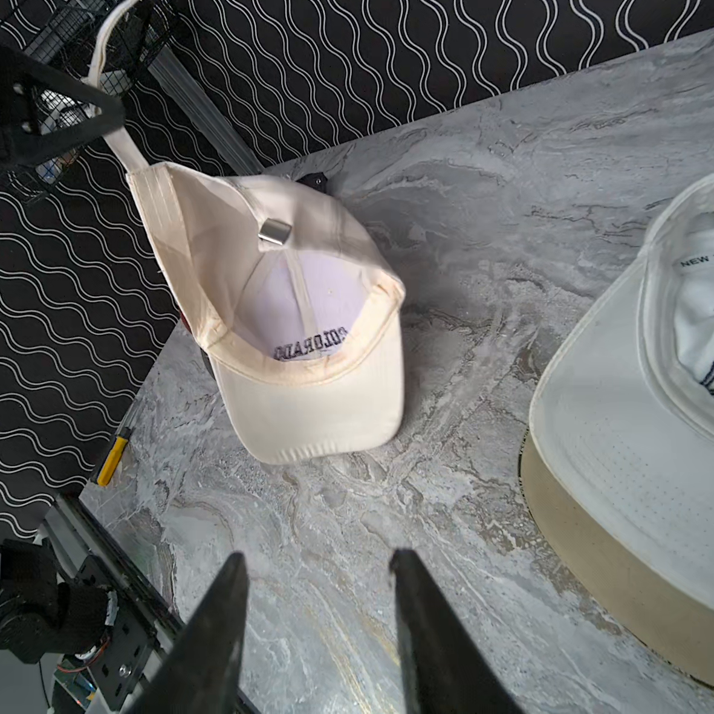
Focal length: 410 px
Operator: How far must the end effector move forward until its tips are level with the small metal buckle at pixel (274, 230)?
Robot: Roughly 286 millimetres.
Operator: How far must the end effector move forward until its tips are level with the cream cap at pixel (314, 347)?
Robot: Roughly 288 millimetres.
Operator: vertical gripper-frame offset to the small metal buckle at pixel (274, 230)?
Robot: 14 millimetres up relative to the gripper axis.
Operator: Lateral offset direction of the cream cap at pixel (314, 347) relative to the TCP: left or right?
Robot: Confirmed: left.
Operator: How far apart sideways are the gripper tips and the small metal buckle at pixel (274, 230), and in what direction?
Robot: Estimate: 45 millimetres to the left.
